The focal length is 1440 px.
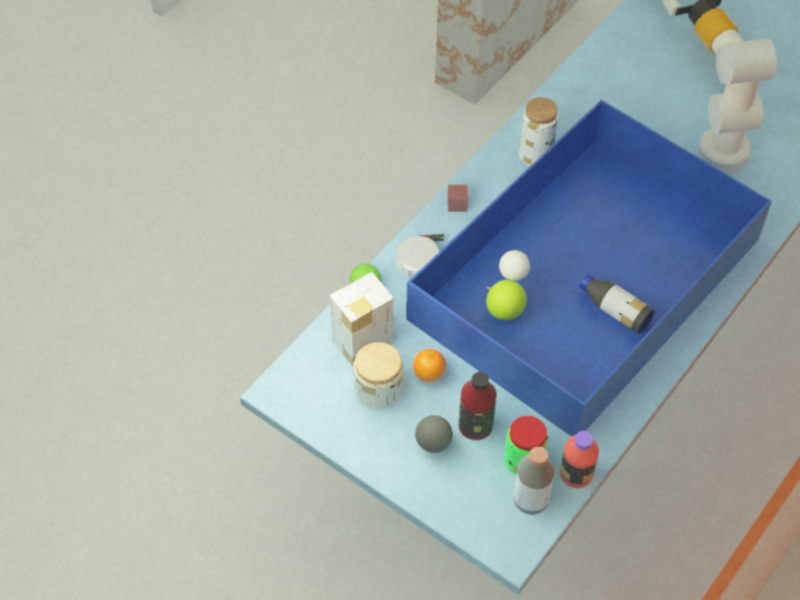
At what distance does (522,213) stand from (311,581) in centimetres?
92.9

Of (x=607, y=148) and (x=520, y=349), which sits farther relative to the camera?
(x=607, y=148)

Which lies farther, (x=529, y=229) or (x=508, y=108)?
(x=508, y=108)

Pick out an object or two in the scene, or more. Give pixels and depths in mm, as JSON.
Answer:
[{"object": "can", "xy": [415, 254], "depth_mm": 2759}, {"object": "box", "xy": [361, 316], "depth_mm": 2537}]

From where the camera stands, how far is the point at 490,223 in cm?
276.7

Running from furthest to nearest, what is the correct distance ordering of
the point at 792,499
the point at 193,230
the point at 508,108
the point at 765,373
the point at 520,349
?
the point at 508,108 > the point at 193,230 > the point at 765,373 > the point at 520,349 > the point at 792,499

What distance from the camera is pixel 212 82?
397.1 centimetres

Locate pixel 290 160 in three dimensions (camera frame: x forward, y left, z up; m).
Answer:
(3.809, 0.290, 0.369)

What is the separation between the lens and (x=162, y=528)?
10.449 feet

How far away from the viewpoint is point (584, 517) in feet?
10.529

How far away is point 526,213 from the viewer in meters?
2.861

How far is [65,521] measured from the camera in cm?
319.3

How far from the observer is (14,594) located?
10.142 ft

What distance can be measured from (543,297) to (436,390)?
293 millimetres

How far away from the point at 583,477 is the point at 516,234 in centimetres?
56.6

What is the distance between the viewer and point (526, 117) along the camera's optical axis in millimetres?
2842

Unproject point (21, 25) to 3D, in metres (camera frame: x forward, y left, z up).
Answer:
(4.093, 1.076, 0.780)

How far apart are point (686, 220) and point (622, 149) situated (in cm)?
20.3
